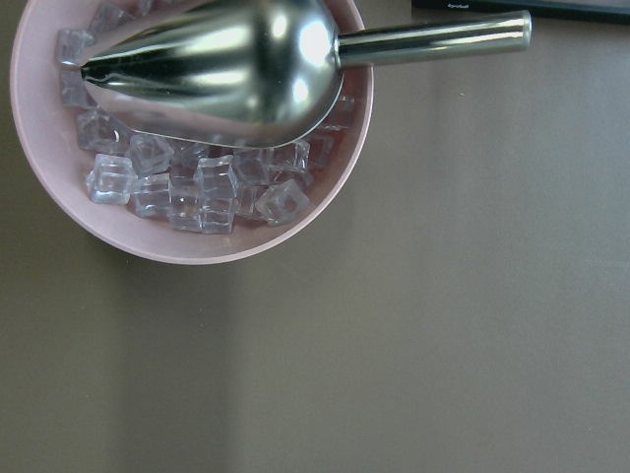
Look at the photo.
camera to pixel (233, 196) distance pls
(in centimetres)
Approx. 29.5 centimetres.
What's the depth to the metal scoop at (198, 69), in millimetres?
Approx. 246 millimetres.
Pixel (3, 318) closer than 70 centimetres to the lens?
Yes.
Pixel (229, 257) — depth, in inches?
Approx. 10.4 inches.
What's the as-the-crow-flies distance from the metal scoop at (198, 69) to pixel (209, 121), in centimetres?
Approx. 2.9 centimetres.
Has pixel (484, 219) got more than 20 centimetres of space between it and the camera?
Yes.
